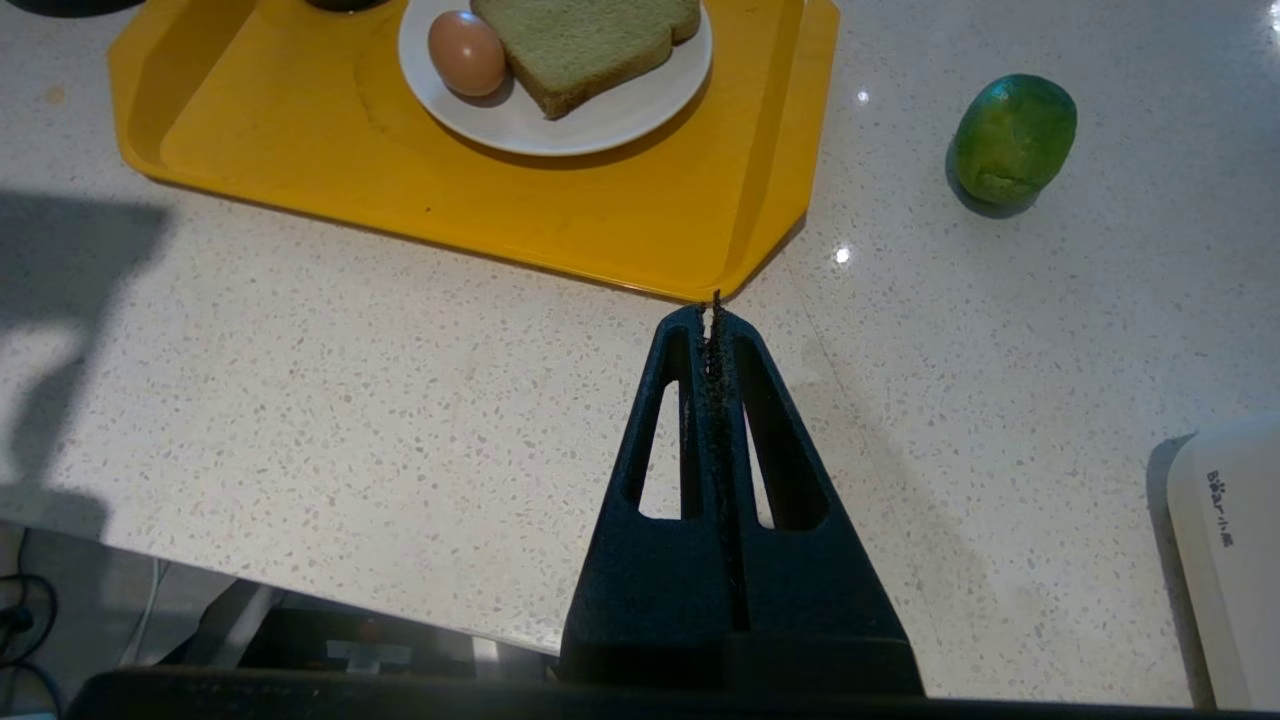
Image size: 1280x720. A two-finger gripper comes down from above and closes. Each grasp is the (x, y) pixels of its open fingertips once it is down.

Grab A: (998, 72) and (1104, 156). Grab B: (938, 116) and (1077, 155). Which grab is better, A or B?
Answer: B

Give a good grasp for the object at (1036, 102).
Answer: [[946, 108], [1071, 185]]

